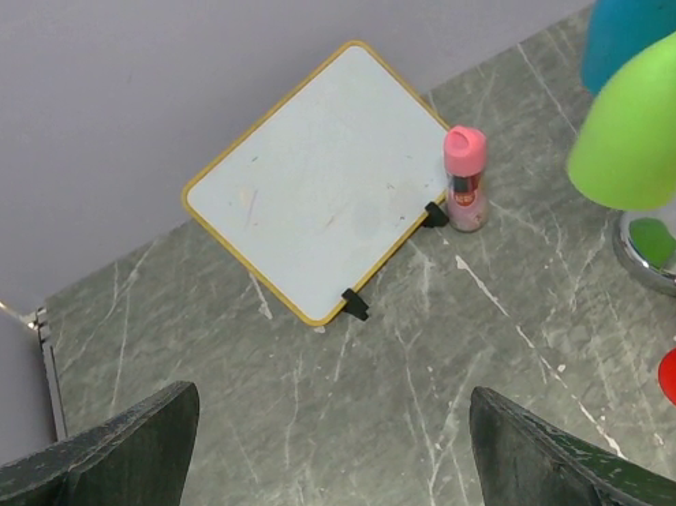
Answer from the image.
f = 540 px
<question>The small pink bottle at column 465, row 142: still ahead of the fingertips after they advance 23 cm in the direction they face? Reply YES or NO.</question>
<answer>YES</answer>
<question>Check whether the small pink bottle at column 465, row 142 lies right of the TCP. Reply YES or NO.</question>
<answer>YES</answer>
